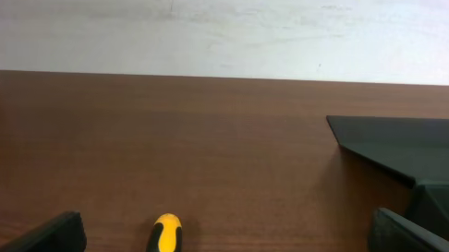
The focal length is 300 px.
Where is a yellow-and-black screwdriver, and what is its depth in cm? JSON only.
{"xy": [164, 244], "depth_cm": 24.8}
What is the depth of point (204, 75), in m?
0.63
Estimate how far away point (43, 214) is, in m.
0.31
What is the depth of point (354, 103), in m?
0.54
